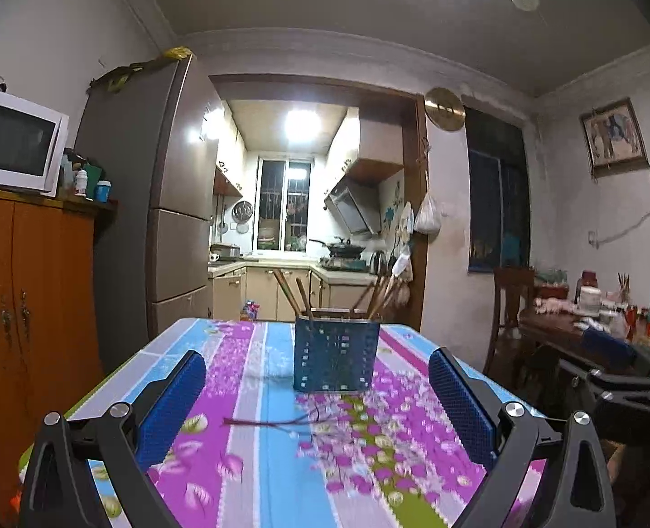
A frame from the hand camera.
* **the worktop near (x=267, y=468) distance from viewpoint:** 0.26 m
* **point (x=434, y=102) depth from viewpoint:** 1.66 m
* **sensor-to-perforated metal caddy near (x=336, y=354) distance:** 0.45 m
* **distance from the perforated metal caddy near (x=336, y=354) to the worktop near (x=267, y=468):** 0.23 m
* **closer to viewer point (x=456, y=451) vs point (x=308, y=73):** point (x=456, y=451)
